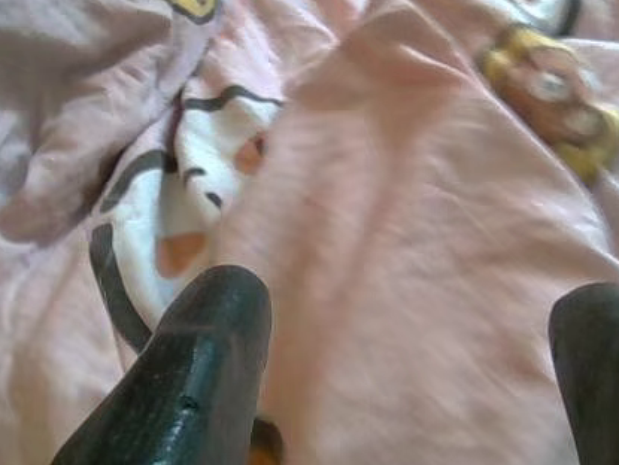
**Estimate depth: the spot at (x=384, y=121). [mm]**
Roughly 263 mm

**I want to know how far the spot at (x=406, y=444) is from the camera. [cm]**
Roughly 18.8 cm

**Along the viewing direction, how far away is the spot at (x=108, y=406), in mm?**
Roughly 67 mm

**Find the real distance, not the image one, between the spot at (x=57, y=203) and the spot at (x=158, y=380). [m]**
Roughly 0.255 m

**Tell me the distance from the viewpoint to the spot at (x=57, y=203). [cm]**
Roughly 29.9 cm

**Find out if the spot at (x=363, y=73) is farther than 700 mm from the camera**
No

